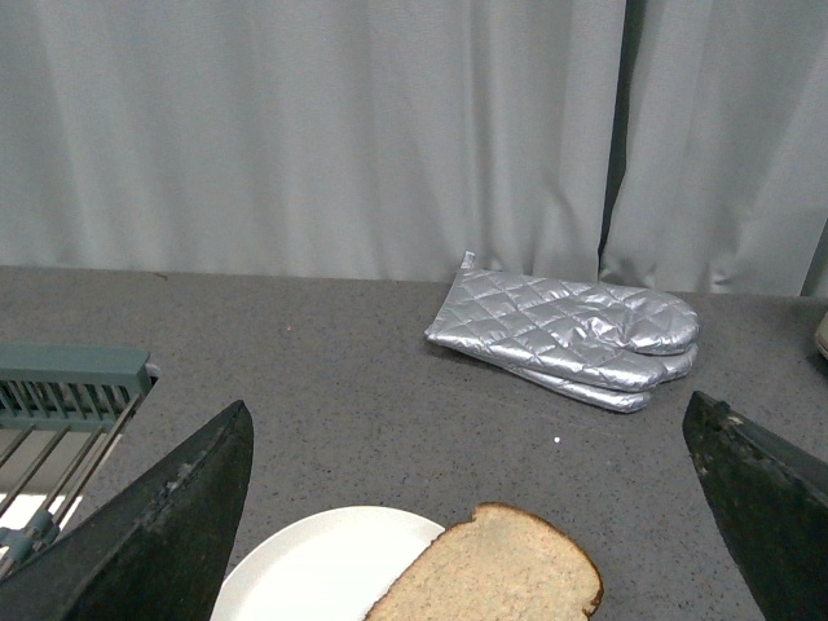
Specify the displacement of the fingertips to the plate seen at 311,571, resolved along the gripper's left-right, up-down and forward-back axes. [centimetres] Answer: 7.8 centimetres to the left / 24.7 centimetres down / 13.1 centimetres forward.
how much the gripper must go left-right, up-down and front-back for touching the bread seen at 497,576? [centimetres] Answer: 4.0 centimetres to the right / 22.3 centimetres down / 11.2 centimetres forward.
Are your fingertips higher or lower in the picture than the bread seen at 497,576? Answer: Higher.
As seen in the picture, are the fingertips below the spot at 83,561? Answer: No.
